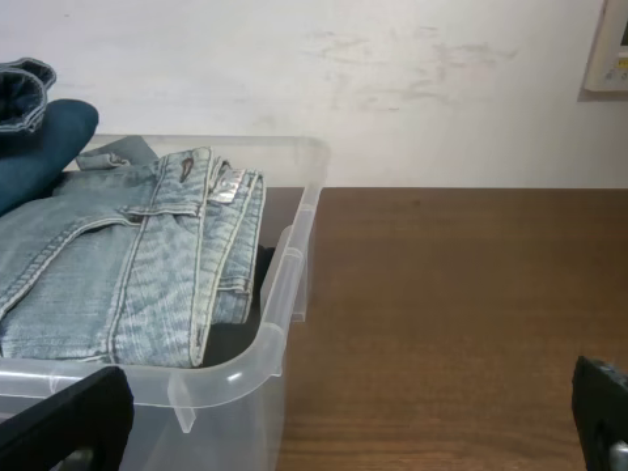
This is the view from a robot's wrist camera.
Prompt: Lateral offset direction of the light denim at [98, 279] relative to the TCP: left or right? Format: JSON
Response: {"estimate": "left"}

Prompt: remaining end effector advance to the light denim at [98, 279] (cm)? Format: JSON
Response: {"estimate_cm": 12.2}

